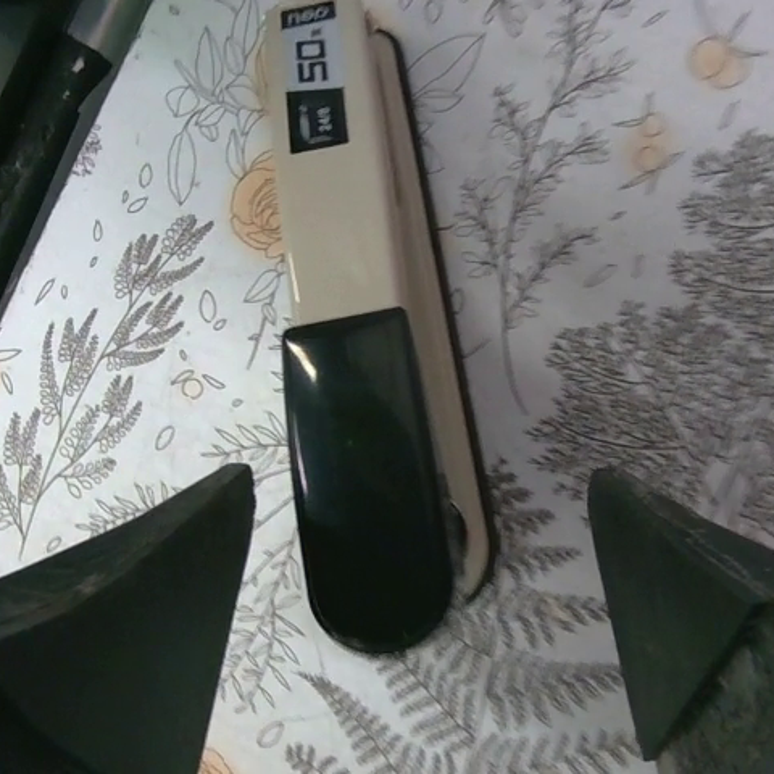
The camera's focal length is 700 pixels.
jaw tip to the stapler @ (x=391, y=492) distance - 23 millimeters
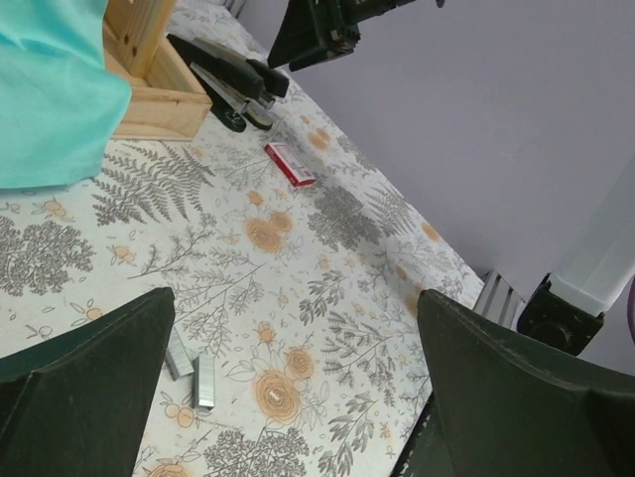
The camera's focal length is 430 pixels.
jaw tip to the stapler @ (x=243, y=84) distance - 430 millimeters
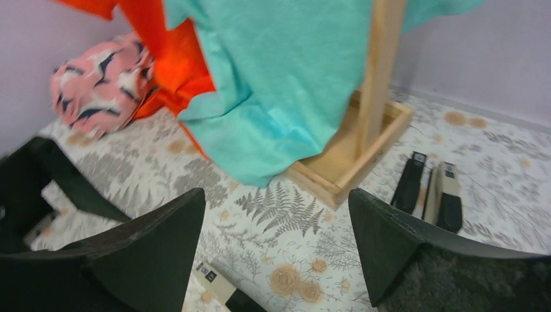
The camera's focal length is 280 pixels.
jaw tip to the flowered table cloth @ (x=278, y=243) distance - 324 millimeters
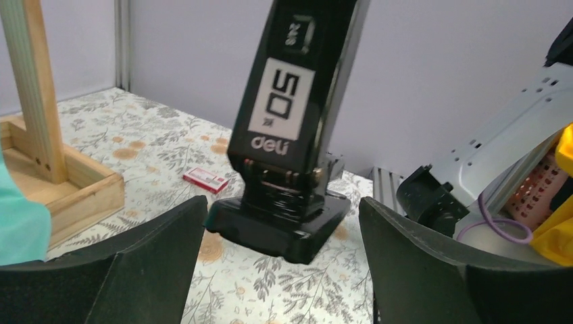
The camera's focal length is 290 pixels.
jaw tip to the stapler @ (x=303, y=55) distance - 80 millimeters
